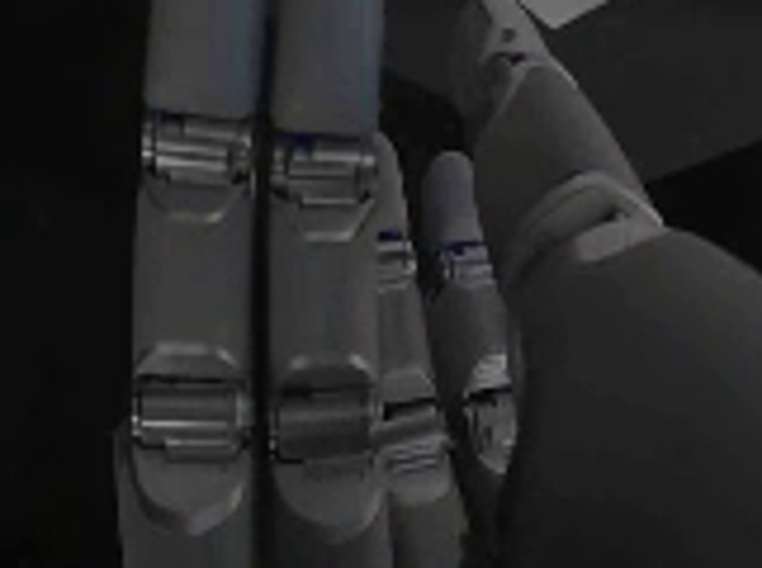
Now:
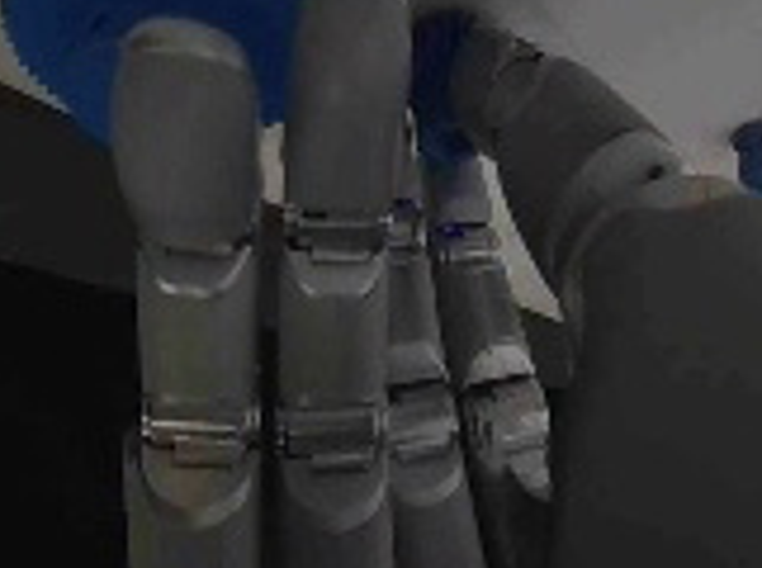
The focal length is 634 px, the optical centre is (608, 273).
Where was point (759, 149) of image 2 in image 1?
out of view
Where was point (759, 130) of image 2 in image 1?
out of view
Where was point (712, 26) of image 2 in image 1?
out of view
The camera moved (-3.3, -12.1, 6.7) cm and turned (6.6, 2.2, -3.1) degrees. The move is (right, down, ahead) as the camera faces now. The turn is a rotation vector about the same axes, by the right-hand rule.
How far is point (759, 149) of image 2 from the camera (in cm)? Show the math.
In image 1: out of view, so can't triangulate
Depth by eye ≈ 19.5 cm
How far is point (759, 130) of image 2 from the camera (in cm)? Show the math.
In image 1: out of view, so can't triangulate
Depth by eye ≈ 19.5 cm
